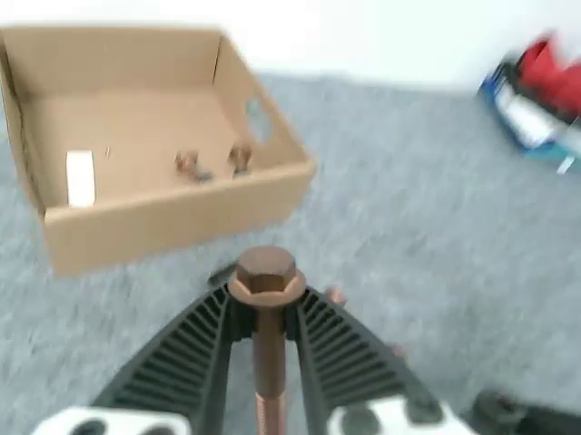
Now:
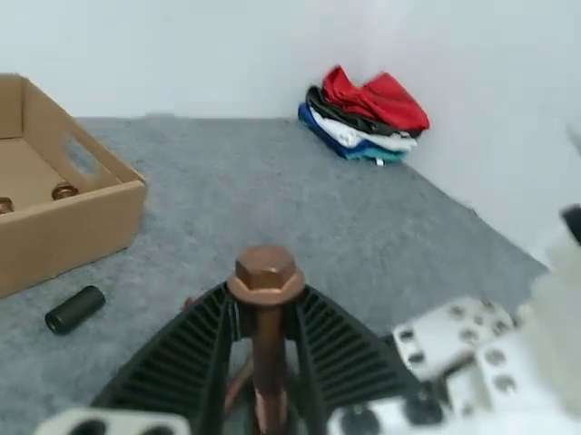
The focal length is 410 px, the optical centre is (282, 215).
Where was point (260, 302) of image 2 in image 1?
moved
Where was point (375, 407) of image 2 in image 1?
on the gripper
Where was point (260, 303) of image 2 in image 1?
moved
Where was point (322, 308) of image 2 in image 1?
on the gripper
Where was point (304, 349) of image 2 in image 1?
on the gripper
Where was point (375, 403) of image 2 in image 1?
on the gripper
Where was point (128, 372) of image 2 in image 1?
on the gripper
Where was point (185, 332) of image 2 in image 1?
on the gripper
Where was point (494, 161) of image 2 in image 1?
out of view
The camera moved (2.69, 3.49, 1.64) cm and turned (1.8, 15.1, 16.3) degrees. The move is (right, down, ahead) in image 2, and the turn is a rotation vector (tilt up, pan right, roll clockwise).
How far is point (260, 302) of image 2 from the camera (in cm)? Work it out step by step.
Same point in image 1: it moved, so can't triangulate
Depth by eye ≈ 11.8 cm
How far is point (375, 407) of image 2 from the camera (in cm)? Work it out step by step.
Same point in image 1: it moves with the camera, so can't triangulate
Depth by eye ≈ 7.6 cm
